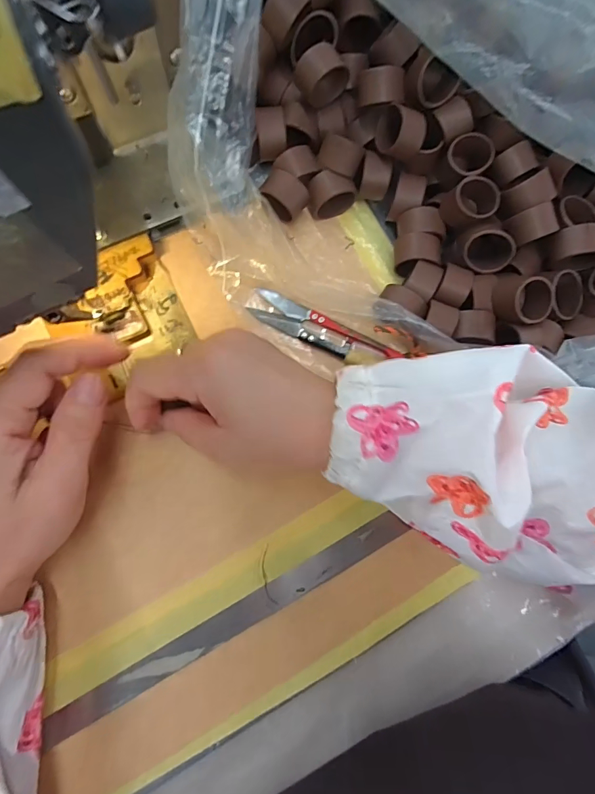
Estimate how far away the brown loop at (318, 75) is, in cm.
24.8
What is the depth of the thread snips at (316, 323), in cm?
25.9
